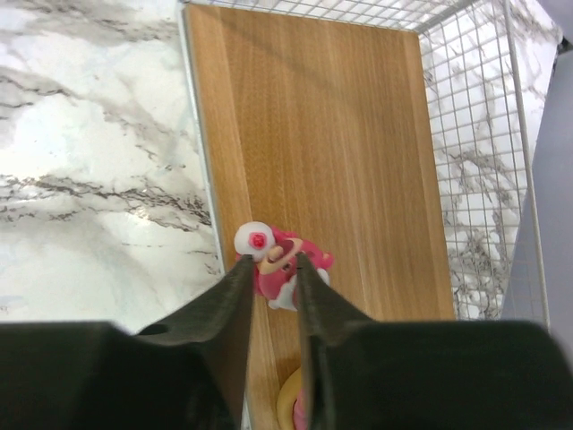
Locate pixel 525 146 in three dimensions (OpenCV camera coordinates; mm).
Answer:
(163, -48, 239)

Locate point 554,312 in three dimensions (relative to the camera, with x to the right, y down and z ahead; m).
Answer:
(0.273, 0.098, 0.357)

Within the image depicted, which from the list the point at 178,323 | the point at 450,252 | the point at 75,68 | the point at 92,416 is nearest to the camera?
the point at 92,416

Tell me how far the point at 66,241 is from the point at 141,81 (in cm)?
9.7

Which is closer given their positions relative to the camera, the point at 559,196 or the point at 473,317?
the point at 473,317

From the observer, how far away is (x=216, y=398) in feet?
0.221

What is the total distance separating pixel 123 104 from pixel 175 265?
9.5cm

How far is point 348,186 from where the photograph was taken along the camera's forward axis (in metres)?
0.251

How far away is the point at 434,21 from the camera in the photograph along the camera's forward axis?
0.911 ft

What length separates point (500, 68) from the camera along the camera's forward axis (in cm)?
36.3

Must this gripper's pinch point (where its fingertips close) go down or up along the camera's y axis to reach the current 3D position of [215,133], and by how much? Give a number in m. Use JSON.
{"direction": "up", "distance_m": 0.069}

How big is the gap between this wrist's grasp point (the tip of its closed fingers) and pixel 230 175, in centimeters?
8.1

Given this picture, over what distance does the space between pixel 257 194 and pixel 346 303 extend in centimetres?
13.4

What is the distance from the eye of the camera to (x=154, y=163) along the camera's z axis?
0.201 m

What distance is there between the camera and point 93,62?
18.8 centimetres

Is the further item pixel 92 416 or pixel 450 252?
pixel 450 252

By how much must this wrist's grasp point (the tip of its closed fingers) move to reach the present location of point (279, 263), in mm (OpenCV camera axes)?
(2, 2, 10)

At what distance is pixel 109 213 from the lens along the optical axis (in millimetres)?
190

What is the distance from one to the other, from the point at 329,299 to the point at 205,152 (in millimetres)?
144

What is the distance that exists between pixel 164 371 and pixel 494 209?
37.5cm

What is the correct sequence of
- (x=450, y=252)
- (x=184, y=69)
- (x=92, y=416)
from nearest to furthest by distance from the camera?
(x=92, y=416) → (x=184, y=69) → (x=450, y=252)

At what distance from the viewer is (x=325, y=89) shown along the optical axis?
244 millimetres

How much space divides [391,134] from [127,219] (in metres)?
0.197

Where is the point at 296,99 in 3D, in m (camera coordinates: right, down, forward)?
(0.005, -0.077, 0.233)

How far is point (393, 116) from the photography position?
0.895 ft

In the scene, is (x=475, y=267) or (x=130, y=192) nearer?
(x=130, y=192)

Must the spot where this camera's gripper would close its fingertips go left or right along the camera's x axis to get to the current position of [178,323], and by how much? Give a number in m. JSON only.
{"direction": "left", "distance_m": 0.018}
